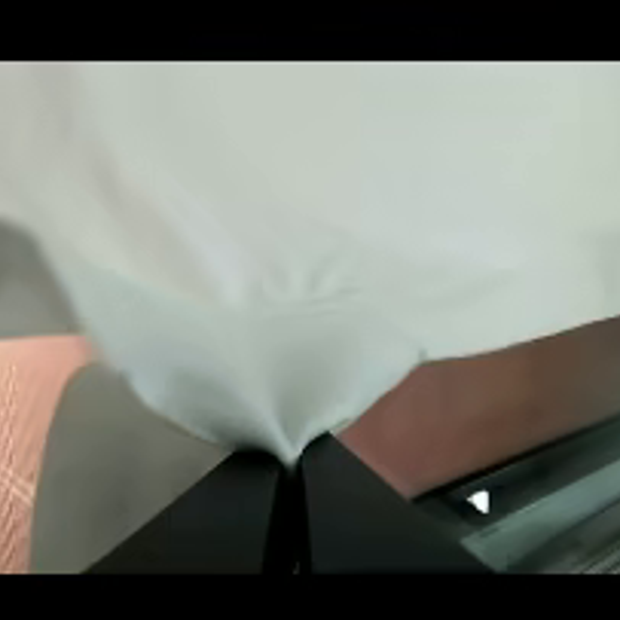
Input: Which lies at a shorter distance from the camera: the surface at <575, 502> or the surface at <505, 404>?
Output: The surface at <505, 404>.
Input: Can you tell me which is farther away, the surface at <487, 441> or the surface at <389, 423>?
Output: The surface at <487, 441>.
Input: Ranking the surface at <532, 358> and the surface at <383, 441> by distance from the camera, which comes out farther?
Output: The surface at <532, 358>.
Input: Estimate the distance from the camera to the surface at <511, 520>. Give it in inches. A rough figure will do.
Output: 21 inches.
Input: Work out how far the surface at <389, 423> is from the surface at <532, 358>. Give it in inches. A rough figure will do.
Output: 6 inches.
